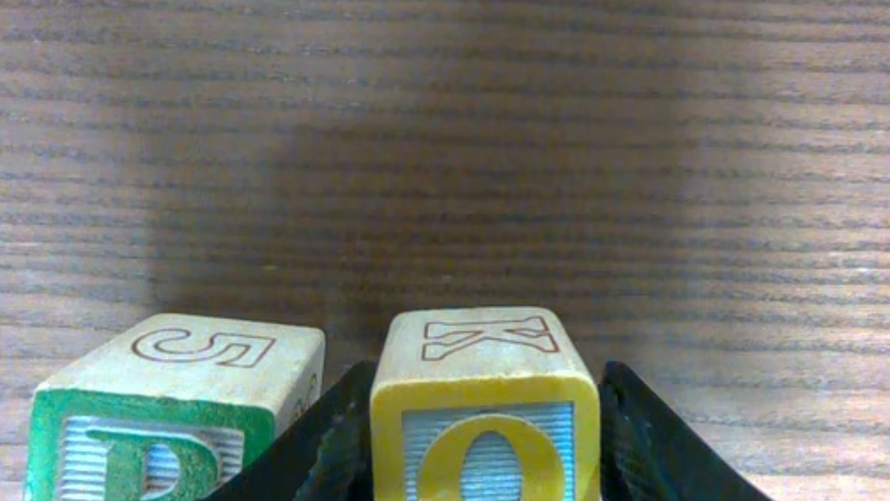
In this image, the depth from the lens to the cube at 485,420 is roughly 73 millimetres.
